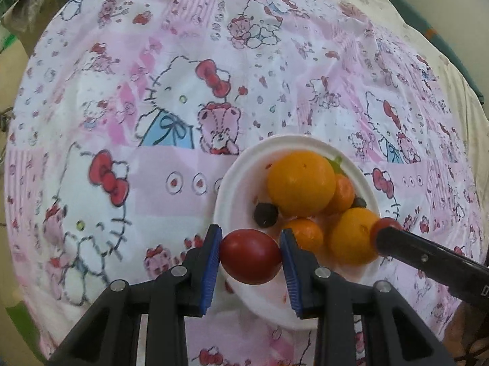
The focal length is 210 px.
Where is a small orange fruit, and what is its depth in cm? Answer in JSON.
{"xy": [302, 184], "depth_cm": 16.8}
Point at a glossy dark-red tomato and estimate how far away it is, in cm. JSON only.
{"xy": [249, 255], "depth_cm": 10.1}
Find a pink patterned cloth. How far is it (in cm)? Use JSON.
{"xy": [165, 70], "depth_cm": 20.1}
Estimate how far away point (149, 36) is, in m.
0.202
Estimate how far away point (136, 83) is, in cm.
17.9
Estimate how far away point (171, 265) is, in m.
0.152
